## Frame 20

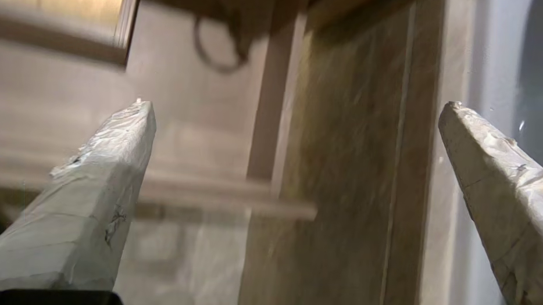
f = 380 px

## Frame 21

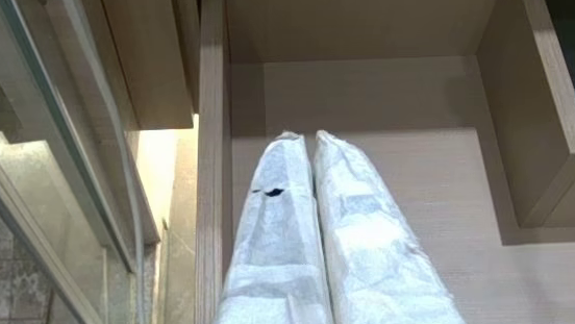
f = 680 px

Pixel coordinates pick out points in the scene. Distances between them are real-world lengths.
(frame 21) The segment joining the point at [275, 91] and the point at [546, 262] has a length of 286 millimeters.
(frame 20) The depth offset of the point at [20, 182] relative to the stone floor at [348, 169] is -222 millimeters.
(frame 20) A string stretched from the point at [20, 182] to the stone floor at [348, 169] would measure 451 millimeters.
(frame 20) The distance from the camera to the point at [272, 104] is 631 millimeters.
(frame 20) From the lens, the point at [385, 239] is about 513 millimeters away.
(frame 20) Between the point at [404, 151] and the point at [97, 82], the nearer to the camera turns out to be the point at [404, 151].
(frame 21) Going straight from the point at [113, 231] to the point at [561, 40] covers 520 millimeters.
